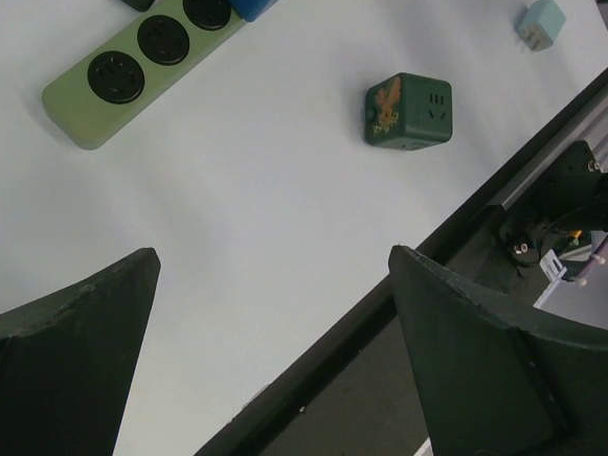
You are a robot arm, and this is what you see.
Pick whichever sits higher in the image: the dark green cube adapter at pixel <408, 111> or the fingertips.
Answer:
The dark green cube adapter at pixel <408, 111>
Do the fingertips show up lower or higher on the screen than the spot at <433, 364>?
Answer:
Higher
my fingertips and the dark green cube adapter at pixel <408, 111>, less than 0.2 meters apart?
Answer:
No
